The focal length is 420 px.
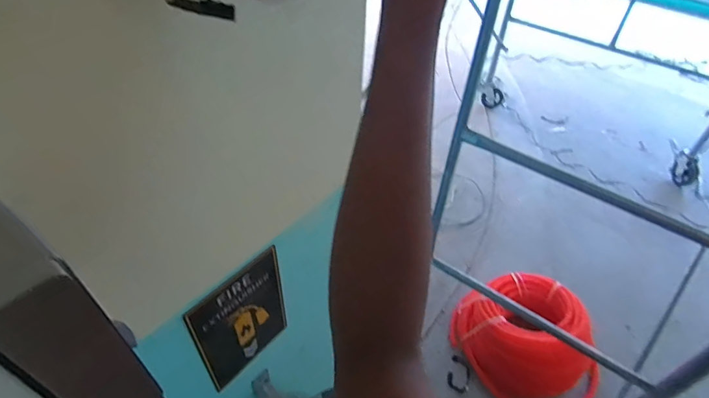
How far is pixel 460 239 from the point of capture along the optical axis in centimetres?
195.2

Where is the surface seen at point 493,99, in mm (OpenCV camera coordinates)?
(891, -636, 2697)

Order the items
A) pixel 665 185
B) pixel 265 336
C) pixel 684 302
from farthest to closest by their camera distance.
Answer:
pixel 665 185 → pixel 684 302 → pixel 265 336

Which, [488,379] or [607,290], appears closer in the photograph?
[488,379]

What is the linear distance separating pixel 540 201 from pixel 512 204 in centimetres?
12.7

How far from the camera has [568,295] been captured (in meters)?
1.50

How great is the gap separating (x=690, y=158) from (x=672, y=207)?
1.054ft

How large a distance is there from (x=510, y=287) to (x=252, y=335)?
1.22 m

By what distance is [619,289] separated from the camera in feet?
5.74

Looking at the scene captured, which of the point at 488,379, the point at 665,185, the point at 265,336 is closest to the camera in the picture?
the point at 265,336

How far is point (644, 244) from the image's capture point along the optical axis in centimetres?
173.6

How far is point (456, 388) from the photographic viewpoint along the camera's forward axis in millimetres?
1424

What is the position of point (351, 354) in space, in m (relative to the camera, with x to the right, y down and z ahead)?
(-0.002, 0.098, 0.262)

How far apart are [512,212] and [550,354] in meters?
0.81

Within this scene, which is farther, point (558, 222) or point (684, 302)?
point (558, 222)

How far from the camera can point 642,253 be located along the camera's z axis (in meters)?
1.73

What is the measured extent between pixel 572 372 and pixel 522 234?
77.8cm

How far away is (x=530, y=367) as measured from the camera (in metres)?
1.38

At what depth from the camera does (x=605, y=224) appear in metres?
1.85

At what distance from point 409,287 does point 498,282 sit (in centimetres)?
138.9

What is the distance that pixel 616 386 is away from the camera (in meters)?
1.09

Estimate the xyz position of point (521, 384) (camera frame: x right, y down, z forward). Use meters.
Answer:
(0.561, 0.624, 1.382)
